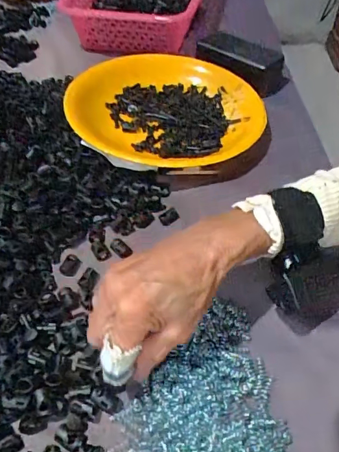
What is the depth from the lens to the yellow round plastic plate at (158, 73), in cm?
53.4
